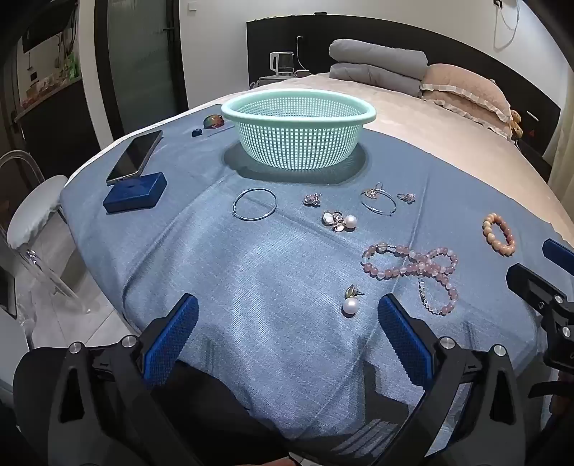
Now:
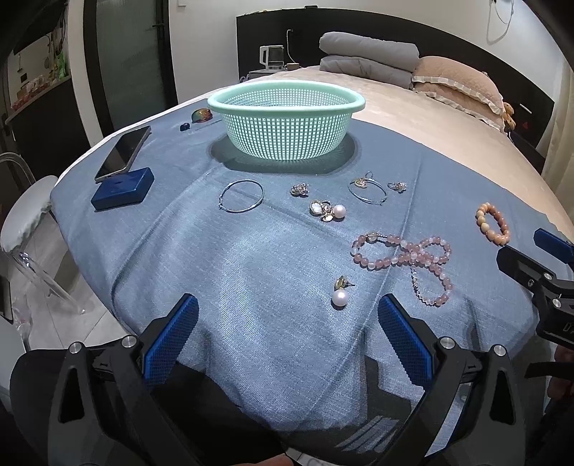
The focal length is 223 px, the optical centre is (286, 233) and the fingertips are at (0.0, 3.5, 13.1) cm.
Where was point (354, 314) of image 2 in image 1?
[363, 322]
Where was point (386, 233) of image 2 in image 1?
[395, 244]
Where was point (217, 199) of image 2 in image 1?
[231, 207]
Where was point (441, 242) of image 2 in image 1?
[448, 253]
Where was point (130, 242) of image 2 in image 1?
[142, 246]
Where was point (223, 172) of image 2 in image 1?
[236, 180]
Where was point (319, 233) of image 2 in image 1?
[331, 242]
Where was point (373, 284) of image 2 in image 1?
[382, 293]
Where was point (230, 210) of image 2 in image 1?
[243, 218]
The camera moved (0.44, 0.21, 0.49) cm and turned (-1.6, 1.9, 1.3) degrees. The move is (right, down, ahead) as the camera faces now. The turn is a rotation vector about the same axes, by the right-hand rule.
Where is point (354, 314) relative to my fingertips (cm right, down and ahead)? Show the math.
In image 1: (363, 322)
Lens distortion: too large to triangulate
Estimated depth: about 13.9 cm
Right of the camera: about 4.7 cm
Down from the camera: about 5.5 cm
From the fingertips = (right, down, depth) - fingertips = (4.7, 5.5, 13.9) - (0.0, 3.5, 13.1) = (4.7, 2.0, 0.8) cm
Would closing now pinch that exact spot? no
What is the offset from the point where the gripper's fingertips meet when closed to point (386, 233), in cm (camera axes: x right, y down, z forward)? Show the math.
In image 1: (395, 244)
Lens distortion: small
Corrected for the turn = (395, 244) rotated by (1.6, -1.9, -1.3) degrees = (386, 235)
Parallax in y = 235 - 233 = 2 px, too small to triangulate
Estimated depth: about 18.0 cm
Right of the camera: about 8.7 cm
Down from the camera: about 0.0 cm
From the fingertips = (right, down, depth) - fingertips = (8.7, 0.0, 18.0) - (0.0, 3.5, 13.1) = (8.7, -3.5, 4.9) cm
Would closing now pinch that exact spot? no
